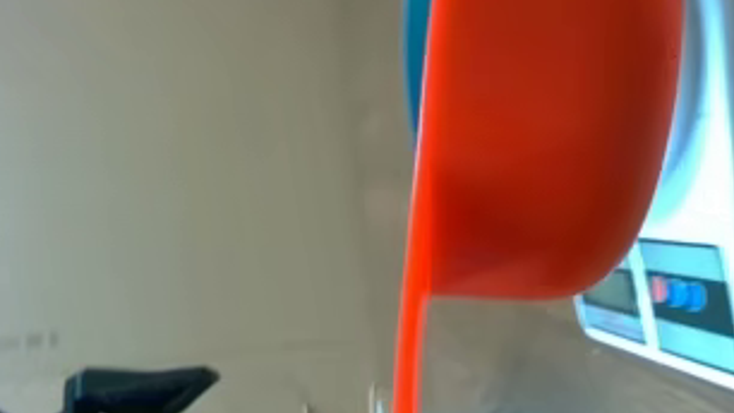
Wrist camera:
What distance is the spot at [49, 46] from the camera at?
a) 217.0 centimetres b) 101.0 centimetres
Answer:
b
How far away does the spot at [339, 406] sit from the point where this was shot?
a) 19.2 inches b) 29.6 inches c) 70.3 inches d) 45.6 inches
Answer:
d
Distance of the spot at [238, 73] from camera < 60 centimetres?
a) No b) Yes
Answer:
a
